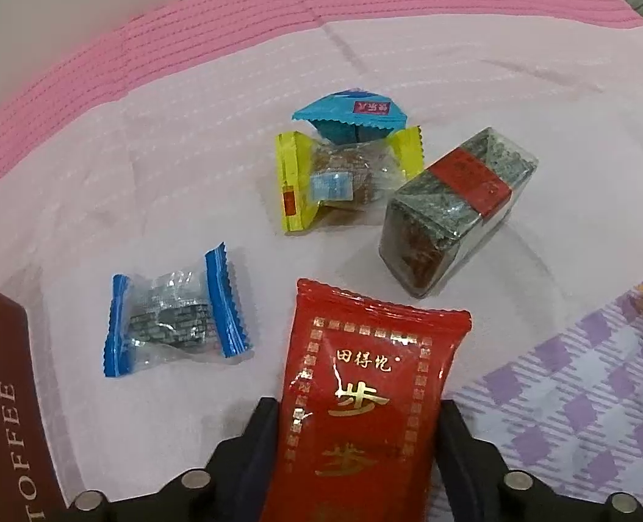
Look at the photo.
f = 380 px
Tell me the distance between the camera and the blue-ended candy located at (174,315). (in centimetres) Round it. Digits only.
12
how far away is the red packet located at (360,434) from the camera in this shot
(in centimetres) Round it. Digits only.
10
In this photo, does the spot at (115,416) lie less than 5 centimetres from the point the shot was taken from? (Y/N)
N.
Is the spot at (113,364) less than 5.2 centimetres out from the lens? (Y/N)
N.
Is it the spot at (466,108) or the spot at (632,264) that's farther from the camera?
spot at (466,108)
